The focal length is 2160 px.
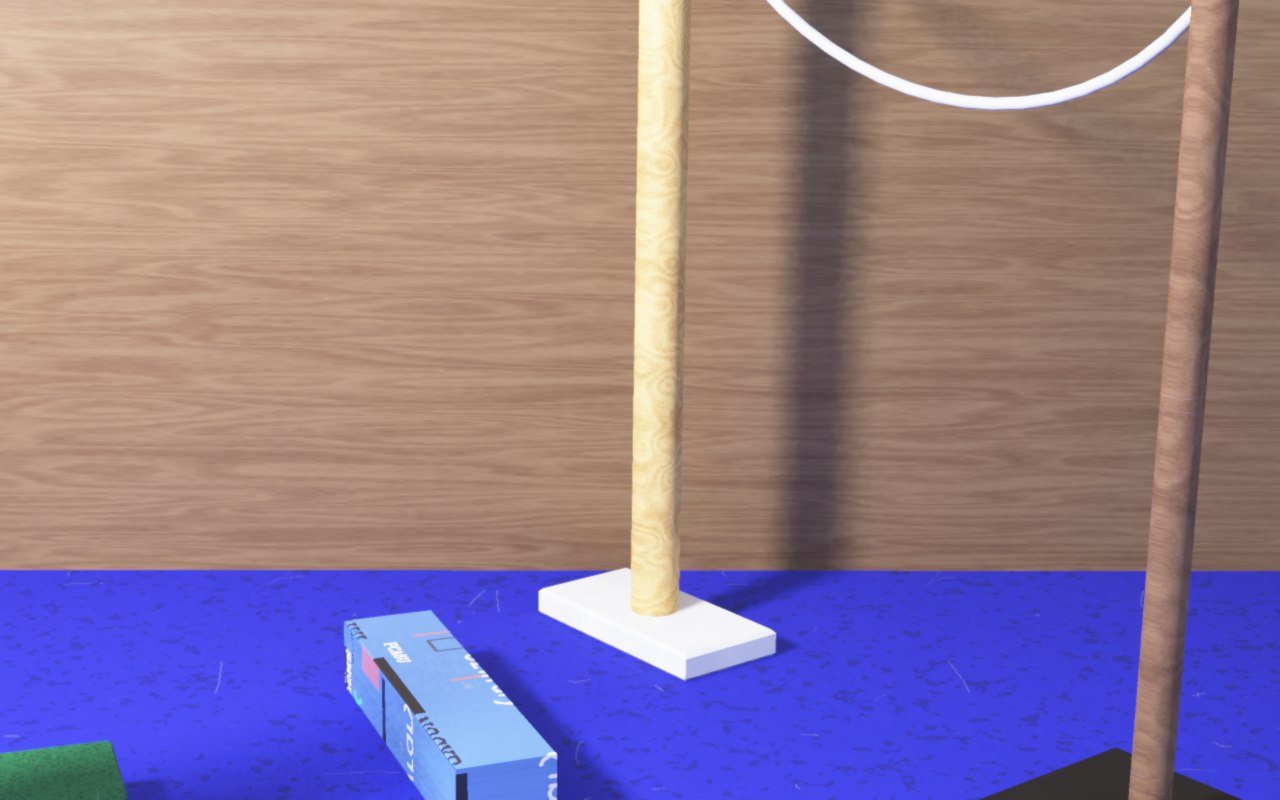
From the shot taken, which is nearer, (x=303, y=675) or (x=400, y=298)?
(x=303, y=675)

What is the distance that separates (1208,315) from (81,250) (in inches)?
25.40

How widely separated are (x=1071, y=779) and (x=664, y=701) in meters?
0.21

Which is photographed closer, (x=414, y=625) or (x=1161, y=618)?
(x=1161, y=618)

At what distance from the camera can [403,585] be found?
1.24 metres

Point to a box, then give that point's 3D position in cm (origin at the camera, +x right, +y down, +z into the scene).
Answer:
(443, 712), at (-8.8, 14.0, 96.7)

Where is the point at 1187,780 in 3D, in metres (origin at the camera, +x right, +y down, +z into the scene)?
(0.244, 0.169, 0.959)

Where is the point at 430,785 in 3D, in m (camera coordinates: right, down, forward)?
(-0.092, 0.170, 0.950)

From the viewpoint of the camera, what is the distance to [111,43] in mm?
1177

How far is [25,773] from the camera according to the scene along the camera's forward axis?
916 millimetres

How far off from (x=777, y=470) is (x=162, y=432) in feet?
1.16

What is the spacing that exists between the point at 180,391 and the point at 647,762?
1.272 ft

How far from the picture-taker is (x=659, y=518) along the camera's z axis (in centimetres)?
113.5

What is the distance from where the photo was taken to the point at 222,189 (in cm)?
120.0

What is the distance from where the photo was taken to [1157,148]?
1.22 meters

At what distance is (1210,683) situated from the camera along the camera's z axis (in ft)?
3.64

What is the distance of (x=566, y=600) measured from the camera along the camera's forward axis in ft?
3.85

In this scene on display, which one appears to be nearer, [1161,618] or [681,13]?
[1161,618]
